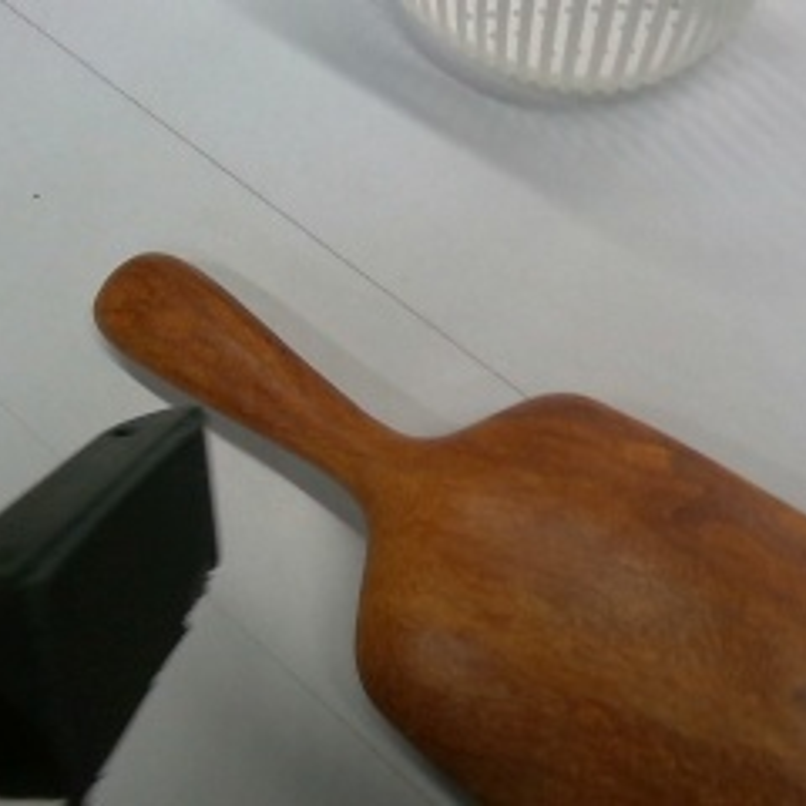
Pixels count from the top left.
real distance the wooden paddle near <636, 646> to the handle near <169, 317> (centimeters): 14
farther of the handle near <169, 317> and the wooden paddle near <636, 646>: handle
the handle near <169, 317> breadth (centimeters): 2
